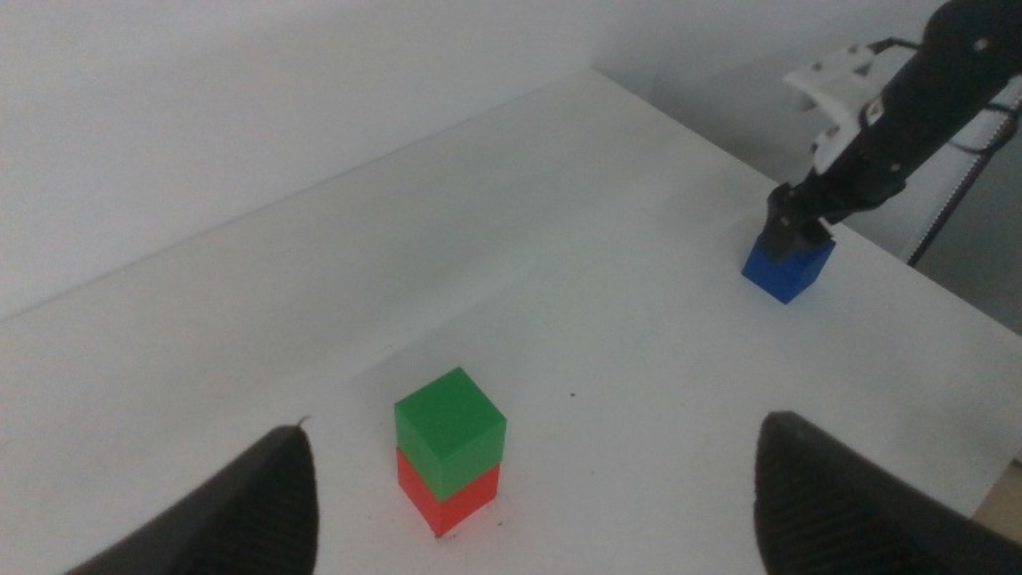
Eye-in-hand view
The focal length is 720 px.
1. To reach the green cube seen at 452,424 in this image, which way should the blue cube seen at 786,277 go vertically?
down
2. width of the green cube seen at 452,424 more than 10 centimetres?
No
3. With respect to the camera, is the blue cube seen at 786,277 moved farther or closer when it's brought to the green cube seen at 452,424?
closer
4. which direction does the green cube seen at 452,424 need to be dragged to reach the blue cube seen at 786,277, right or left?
right
